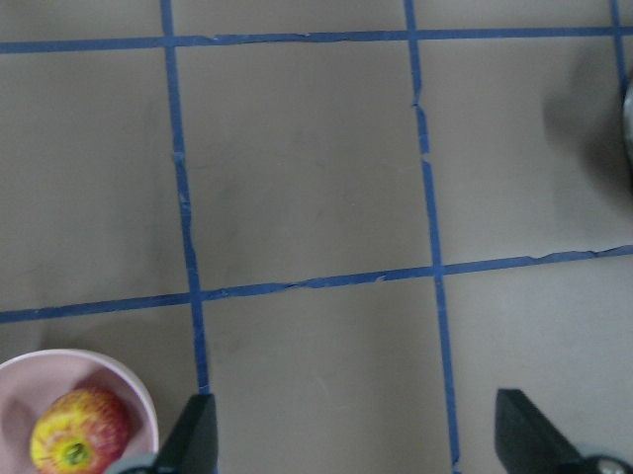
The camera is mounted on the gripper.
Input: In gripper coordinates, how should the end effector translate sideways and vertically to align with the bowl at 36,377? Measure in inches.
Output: 10.2 inches to the left; 3.4 inches down
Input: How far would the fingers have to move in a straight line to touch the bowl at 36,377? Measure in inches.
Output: 14.0 inches
